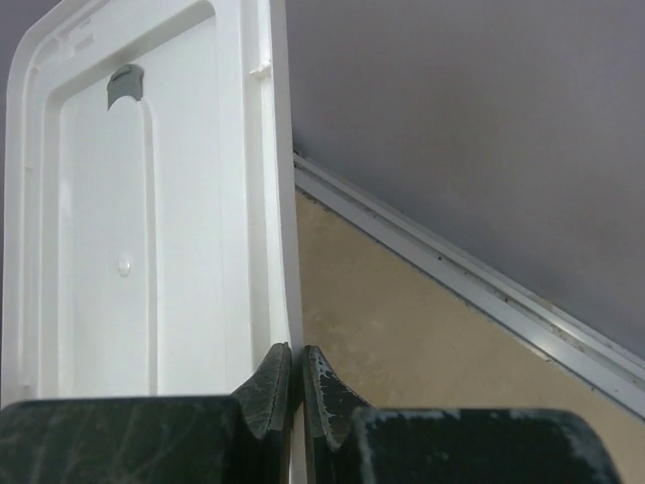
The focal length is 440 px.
> How far is point column 423, row 67 from me, looking through this camera? Roughly is fine.
Close to 13 inches.
> How far is point column 593, row 237 from me, looking through this camera? Roughly is fine.
Close to 14 inches.
> How far is point column 532, row 112 from me, looking through this camera? Roughly is fine.
Close to 12 inches.
> How far is point column 534, row 385 from me, looking through this camera? Roughly is fine.
Close to 16 inches.
> How far is point column 525, row 77 from me, looking through this camera? Roughly is fine.
Close to 11 inches.
